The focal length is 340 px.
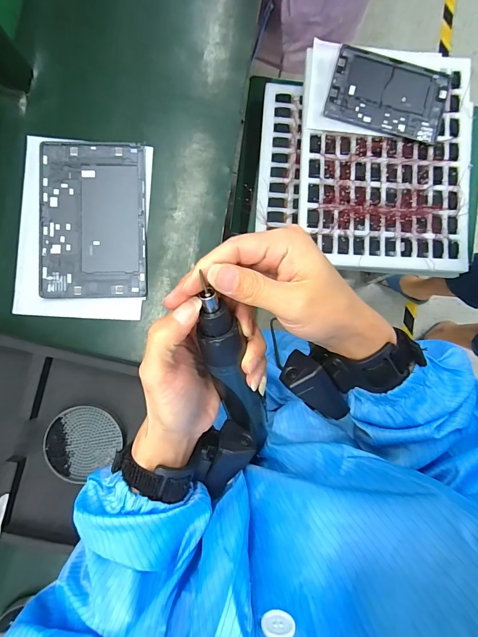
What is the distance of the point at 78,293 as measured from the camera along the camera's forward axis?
54.6cm

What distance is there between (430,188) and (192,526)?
0.808m

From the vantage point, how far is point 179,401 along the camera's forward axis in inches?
8.42

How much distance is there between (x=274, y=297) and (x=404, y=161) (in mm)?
729

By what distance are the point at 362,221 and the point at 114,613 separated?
75.0 cm

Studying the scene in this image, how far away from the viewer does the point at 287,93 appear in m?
0.779

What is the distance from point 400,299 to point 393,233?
2.079ft

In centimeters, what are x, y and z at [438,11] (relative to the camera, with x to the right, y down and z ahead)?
(81.6, -125.5, 137.3)

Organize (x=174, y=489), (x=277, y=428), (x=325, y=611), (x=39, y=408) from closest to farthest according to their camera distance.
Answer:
(x=325, y=611) < (x=174, y=489) < (x=277, y=428) < (x=39, y=408)

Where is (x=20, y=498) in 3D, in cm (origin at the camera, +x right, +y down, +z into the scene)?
(-34.2, 28.2, 52.5)

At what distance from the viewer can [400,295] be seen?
1.290 m

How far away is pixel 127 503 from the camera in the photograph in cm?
23.8

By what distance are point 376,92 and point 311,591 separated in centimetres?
90.6

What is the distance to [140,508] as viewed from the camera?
0.238m

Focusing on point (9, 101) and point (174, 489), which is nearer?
point (174, 489)

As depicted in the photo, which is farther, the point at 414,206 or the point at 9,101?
the point at 414,206

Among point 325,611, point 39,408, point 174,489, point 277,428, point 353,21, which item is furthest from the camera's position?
point 353,21

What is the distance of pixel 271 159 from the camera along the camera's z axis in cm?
76.8

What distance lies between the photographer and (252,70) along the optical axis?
1003mm

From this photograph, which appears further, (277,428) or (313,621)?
(277,428)

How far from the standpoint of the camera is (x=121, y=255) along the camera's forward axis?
0.547 meters

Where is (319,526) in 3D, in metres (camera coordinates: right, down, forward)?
(0.053, 0.135, 0.219)

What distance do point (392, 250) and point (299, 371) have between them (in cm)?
59.6
